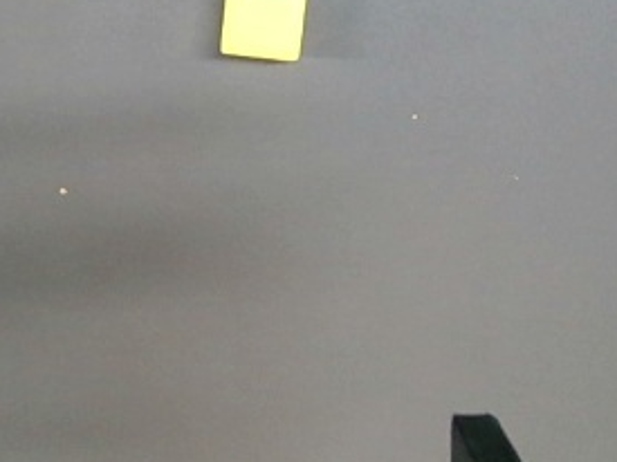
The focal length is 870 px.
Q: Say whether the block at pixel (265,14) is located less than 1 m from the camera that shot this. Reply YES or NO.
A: YES
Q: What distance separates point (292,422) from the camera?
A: 0.647 m
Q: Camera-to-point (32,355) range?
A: 0.625 m
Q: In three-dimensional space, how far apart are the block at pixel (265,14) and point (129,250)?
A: 0.194 m
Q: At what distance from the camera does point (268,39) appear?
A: 0.533 m
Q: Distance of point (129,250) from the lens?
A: 0.607 m
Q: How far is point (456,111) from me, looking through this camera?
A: 0.590 m
